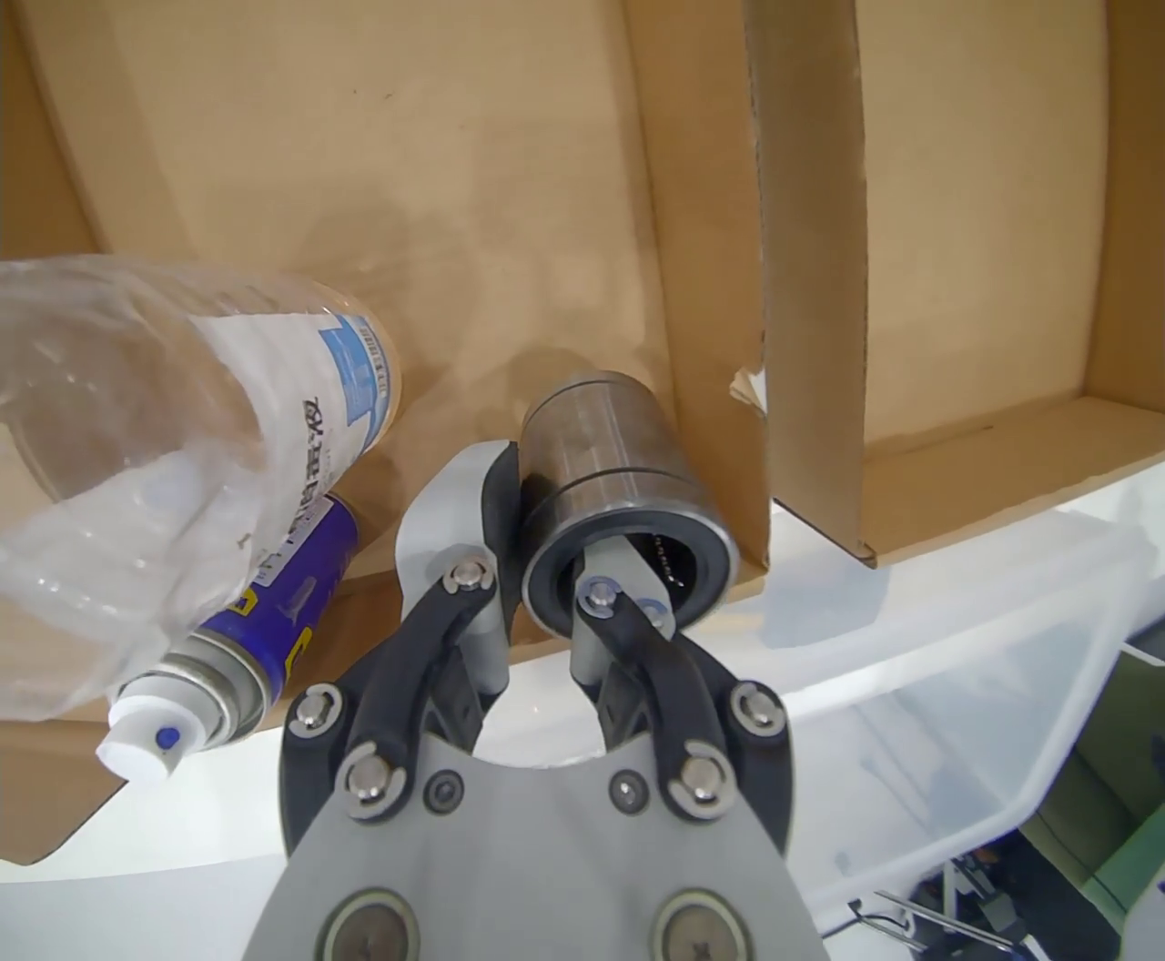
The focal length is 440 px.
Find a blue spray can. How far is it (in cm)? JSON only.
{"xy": [274, 601], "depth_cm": 12.5}
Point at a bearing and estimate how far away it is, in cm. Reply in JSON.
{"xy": [619, 455], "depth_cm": 11.5}
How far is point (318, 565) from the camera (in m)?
0.152
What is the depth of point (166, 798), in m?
0.246
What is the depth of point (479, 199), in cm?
15.5
